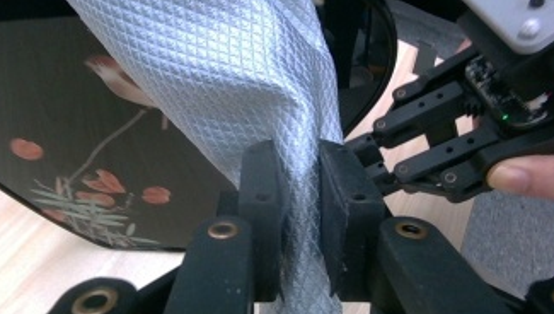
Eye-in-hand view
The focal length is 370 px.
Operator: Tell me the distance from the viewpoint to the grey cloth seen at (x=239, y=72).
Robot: The grey cloth seen at (x=239, y=72) appears at a camera distance of 9 cm.
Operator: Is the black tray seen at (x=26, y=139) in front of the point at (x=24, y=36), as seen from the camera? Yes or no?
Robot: no
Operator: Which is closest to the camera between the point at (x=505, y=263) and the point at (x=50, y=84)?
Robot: For the point at (x=505, y=263) versus the point at (x=50, y=84), closer to the camera is the point at (x=50, y=84).
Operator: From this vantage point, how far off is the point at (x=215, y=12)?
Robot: From the viewpoint of this photo, the point at (x=215, y=12) is 9 cm away.
